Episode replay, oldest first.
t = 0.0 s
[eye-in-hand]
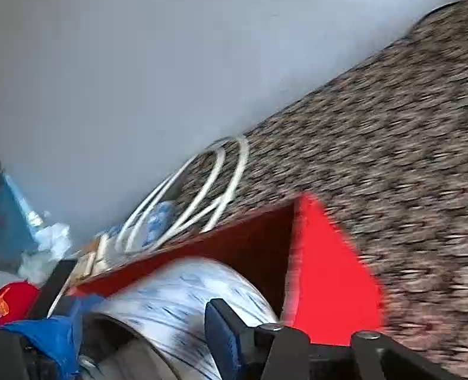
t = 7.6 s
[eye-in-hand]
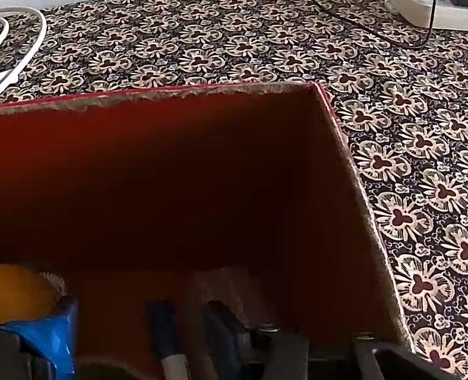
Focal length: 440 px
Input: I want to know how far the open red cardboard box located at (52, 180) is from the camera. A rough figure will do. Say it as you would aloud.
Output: one hundred ninety-two millimetres
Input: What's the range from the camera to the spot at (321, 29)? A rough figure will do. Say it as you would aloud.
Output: four hundred thirty-eight millimetres
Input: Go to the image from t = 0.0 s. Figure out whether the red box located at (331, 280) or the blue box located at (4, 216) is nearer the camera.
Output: the red box
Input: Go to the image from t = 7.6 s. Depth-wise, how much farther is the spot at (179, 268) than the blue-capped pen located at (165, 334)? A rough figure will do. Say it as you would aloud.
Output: thirty-four millimetres
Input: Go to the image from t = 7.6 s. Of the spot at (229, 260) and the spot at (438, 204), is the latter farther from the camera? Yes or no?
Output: yes
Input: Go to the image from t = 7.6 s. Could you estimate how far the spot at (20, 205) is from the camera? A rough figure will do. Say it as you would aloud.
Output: two hundred three millimetres
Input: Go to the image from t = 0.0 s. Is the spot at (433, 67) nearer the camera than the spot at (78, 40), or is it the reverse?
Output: the spot at (433, 67)
